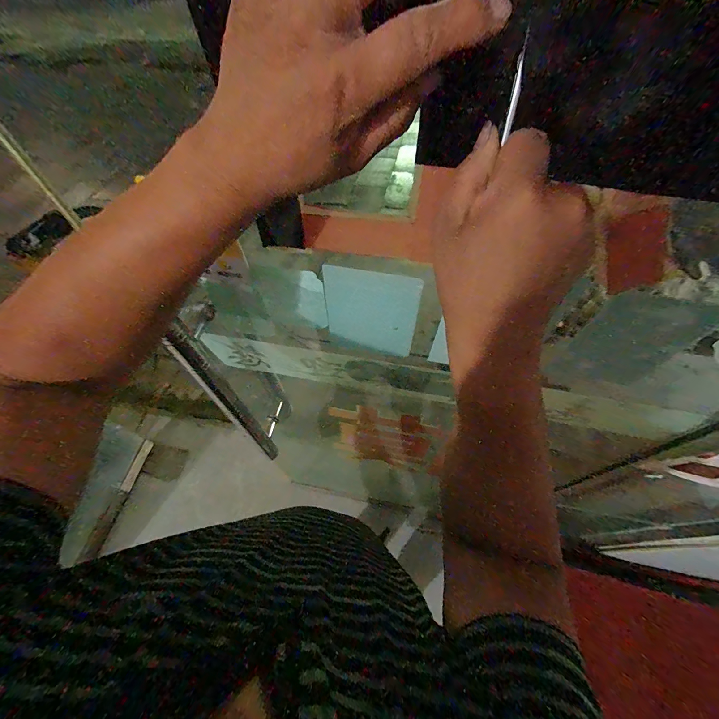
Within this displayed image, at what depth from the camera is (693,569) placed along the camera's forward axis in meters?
1.19

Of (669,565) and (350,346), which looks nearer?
(350,346)

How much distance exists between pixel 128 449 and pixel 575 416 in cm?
180.0

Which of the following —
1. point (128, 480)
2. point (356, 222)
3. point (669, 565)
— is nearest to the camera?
point (356, 222)

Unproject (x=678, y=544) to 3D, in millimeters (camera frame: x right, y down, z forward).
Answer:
(863, 502, 885)

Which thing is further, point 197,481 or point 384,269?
point 197,481

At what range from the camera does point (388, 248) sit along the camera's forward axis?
1.045 feet

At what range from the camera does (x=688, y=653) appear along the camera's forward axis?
2.157 feet

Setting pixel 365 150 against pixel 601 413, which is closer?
pixel 365 150

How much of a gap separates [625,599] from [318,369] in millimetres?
953

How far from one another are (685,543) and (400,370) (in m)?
1.01

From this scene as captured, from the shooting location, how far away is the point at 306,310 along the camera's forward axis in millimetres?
421

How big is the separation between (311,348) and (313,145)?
32.3 cm

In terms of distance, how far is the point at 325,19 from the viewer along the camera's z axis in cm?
14.9

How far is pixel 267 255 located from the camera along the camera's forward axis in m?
0.34

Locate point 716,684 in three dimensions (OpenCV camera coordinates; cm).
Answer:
(64.5, 58.8, 59.1)

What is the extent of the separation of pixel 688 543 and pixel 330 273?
3.891ft

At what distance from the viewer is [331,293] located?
0.38 meters

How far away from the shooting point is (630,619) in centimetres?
76.9

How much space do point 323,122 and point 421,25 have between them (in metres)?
0.06

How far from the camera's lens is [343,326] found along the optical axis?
1.406 ft

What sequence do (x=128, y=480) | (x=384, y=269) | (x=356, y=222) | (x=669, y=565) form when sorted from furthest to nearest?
1. (x=128, y=480)
2. (x=669, y=565)
3. (x=384, y=269)
4. (x=356, y=222)

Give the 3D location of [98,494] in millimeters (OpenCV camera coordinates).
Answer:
(-1175, 607, 1469)
